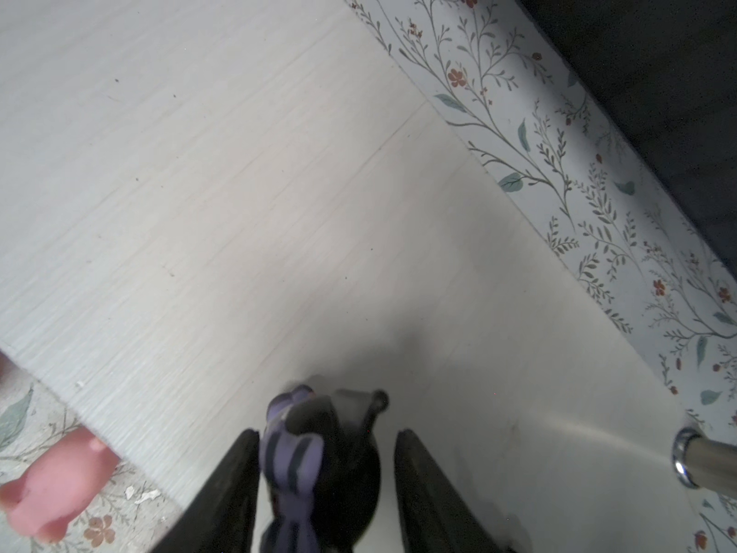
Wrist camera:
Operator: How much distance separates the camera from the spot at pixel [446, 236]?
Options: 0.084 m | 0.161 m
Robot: 0.161 m
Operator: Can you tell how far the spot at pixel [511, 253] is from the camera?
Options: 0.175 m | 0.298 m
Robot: 0.175 m
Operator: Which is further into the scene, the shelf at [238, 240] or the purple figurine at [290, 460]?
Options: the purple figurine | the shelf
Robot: the shelf
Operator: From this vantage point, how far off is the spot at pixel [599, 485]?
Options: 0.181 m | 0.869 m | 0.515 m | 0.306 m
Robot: 0.181 m
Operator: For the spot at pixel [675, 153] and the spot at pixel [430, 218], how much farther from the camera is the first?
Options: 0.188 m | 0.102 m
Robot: 0.188 m
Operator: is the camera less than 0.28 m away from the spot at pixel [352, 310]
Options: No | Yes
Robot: Yes
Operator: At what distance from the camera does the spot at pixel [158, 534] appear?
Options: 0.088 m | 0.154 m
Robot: 0.154 m
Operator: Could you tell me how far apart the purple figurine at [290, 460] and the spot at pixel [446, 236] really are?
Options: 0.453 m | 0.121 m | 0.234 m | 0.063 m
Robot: 0.121 m
